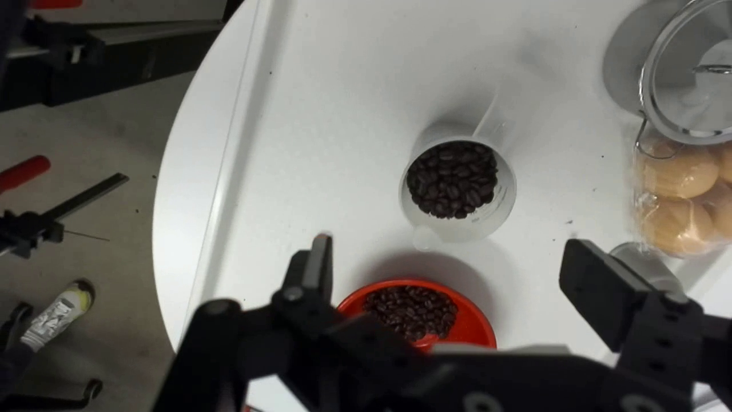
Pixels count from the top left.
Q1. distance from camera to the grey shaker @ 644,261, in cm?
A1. 37.9

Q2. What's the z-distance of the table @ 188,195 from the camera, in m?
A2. 0.436

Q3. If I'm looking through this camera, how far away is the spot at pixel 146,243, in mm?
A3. 1439

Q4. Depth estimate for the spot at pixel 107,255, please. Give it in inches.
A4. 58.0

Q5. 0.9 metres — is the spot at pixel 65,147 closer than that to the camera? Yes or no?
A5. no

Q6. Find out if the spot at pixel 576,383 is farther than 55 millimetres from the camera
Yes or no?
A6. yes

